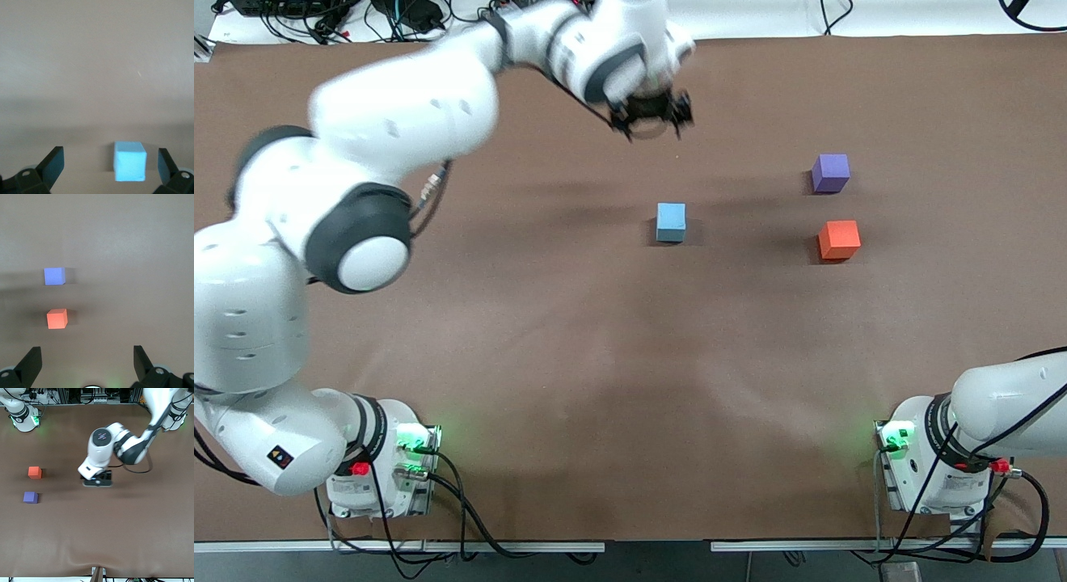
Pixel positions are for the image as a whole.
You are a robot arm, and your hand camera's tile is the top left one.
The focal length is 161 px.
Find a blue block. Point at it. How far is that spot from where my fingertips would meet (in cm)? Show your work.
Where the fingertips would meet: pixel (111, 157), depth ≈ 16.4 cm
Blue block: pixel (129, 160), depth ≈ 31.1 cm
Forward = object depth − fingertip depth = 31.1 − 16.4 = 14.7 cm
Right of the fingertips ≈ 2.6 cm
Down from the fingertips ≈ 6.2 cm
Distance = √(forward² + right² + down²) = √(14.7² + 2.6² + 6.2²) = 16.2 cm
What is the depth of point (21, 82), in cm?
33.9
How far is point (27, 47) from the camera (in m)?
0.334
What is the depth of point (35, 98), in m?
0.344
